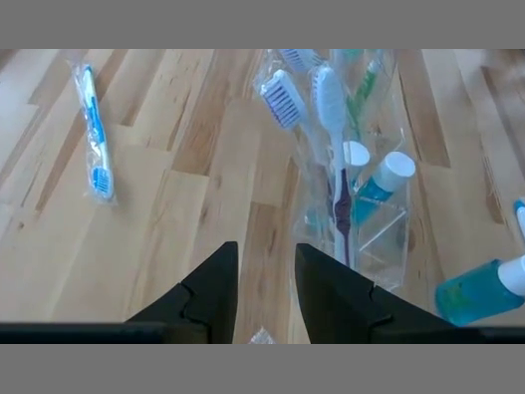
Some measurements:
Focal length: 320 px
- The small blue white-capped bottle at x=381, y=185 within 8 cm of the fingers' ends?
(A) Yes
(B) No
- B
